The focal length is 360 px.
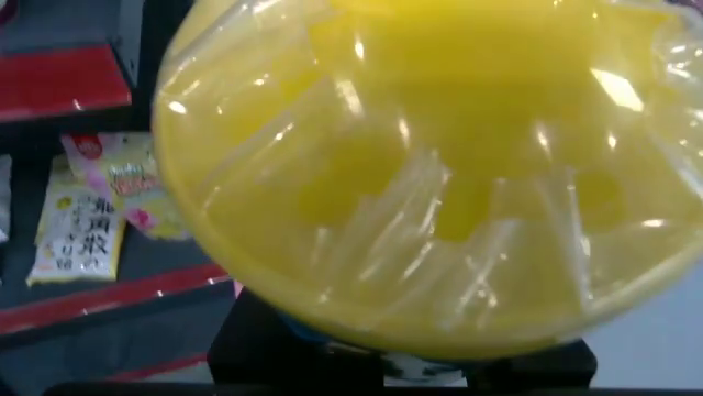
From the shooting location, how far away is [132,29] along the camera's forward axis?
0.915 feet

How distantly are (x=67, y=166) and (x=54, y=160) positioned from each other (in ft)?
0.129

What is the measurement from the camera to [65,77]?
0.249 m

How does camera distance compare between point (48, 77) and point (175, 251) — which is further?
point (175, 251)

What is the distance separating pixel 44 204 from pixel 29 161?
10.8 cm

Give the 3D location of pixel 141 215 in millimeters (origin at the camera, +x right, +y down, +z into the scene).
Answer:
(-321, 24, 553)

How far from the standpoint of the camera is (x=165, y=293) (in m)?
0.600

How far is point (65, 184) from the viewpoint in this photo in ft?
2.157

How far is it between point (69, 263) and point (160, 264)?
0.136 metres

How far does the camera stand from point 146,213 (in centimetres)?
55.2

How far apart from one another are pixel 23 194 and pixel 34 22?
22.14 inches

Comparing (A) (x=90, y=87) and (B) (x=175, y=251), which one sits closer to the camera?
(A) (x=90, y=87)

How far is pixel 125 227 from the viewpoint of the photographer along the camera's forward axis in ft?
2.078

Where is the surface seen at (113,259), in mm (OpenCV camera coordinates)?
(-391, 98, 596)

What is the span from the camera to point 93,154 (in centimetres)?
50.0

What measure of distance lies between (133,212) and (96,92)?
34.1cm

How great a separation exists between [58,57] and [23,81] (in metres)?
0.029

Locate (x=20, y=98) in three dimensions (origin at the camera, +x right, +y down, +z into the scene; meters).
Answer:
(-0.226, -0.070, 0.248)

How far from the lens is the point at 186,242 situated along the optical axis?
62.9 centimetres

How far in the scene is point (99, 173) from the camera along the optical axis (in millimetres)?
506
